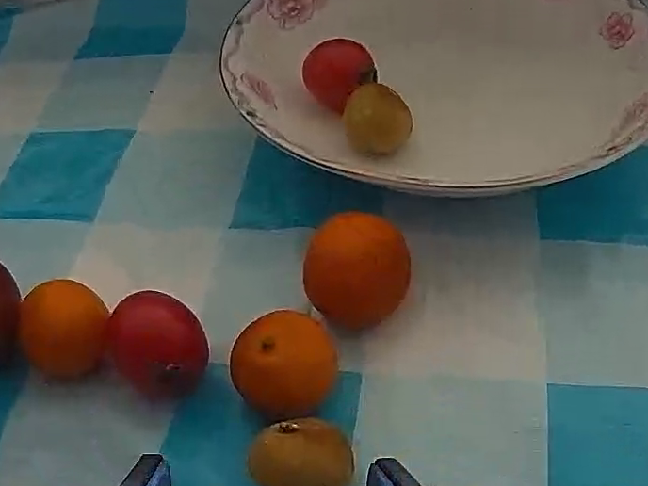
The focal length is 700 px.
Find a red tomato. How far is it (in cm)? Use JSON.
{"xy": [338, 71], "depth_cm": 25.6}
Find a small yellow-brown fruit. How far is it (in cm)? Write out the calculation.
Pixel: (376, 118)
Edges: (350, 96), (401, 147)
Size in the image = √((401 − 350)² + (147 − 96)²) = 72 px
True size ≈ 2.6 cm
Depth = focal length × true size / size in the image = 700 × 2.6 / 72 = 25.3 cm
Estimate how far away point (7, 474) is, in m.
0.204
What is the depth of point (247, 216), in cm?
25.8
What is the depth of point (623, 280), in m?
0.212
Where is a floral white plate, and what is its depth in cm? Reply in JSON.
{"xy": [628, 17], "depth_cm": 25.2}
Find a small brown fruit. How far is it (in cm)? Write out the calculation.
Pixel: (300, 464)
Edges: (251, 475), (354, 457)
Size in the image = √((354 − 251)² + (475 − 457)²) = 105 px
True size ≈ 2.7 cm
Depth = focal length × true size / size in the image = 700 × 2.7 / 105 = 18.0 cm
